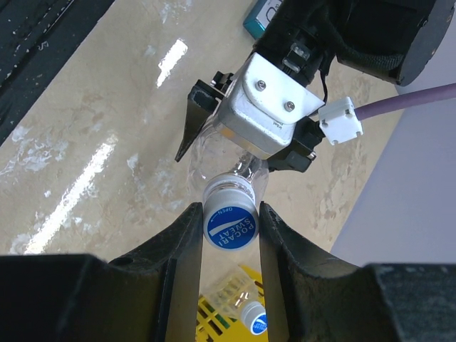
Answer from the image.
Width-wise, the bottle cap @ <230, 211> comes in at 26 mm.
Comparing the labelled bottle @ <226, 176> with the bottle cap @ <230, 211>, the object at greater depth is the labelled bottle.
